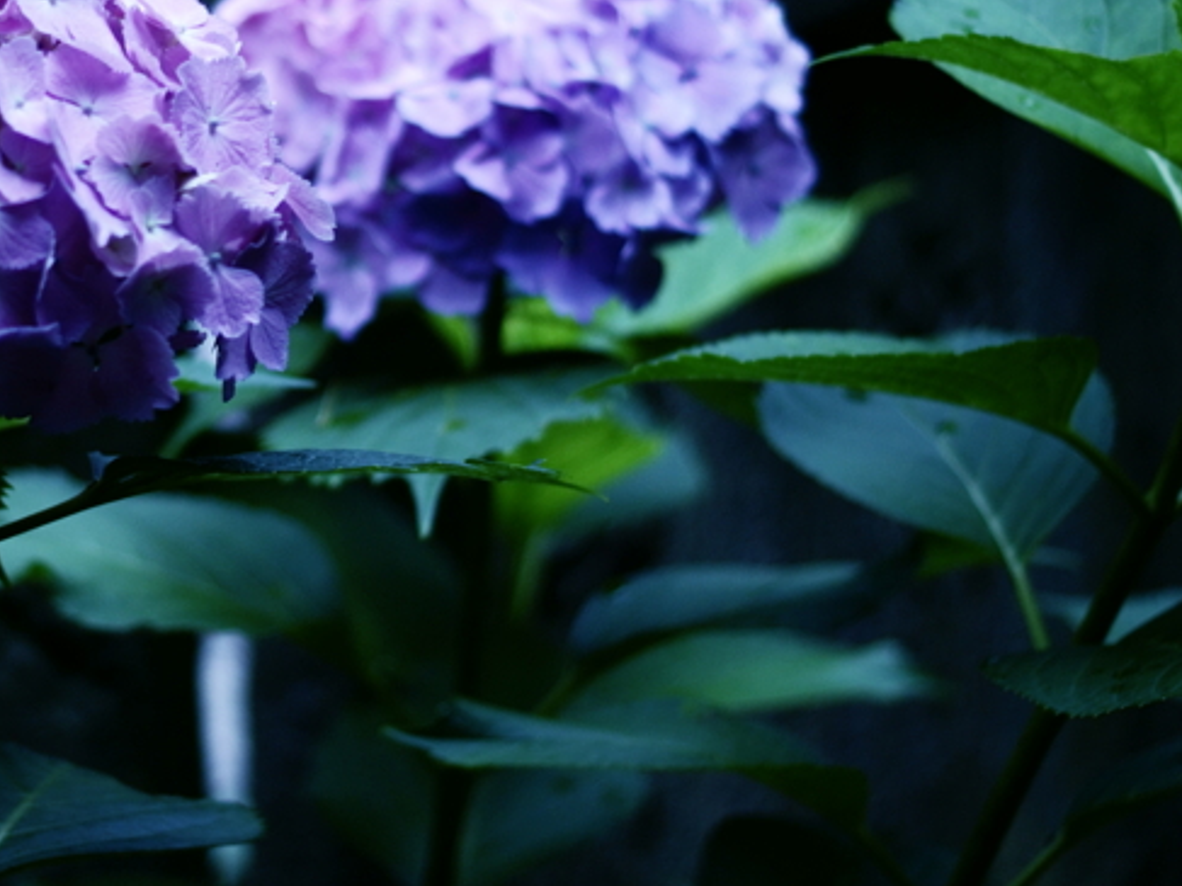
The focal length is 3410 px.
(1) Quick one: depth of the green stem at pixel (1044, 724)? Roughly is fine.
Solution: 0.76 m
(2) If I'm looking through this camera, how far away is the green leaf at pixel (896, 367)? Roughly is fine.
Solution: 0.72 m
